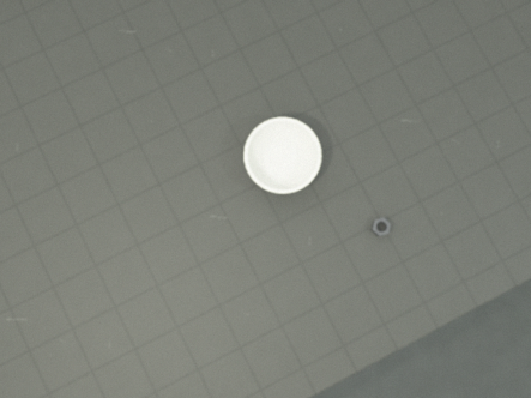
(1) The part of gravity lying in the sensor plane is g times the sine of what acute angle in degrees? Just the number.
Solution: 9
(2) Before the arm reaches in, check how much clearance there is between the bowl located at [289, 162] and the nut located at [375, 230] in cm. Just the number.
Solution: 8.7
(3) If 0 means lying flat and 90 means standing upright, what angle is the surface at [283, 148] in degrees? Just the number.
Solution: 2
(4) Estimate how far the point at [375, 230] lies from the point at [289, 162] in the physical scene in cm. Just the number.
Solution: 12.9
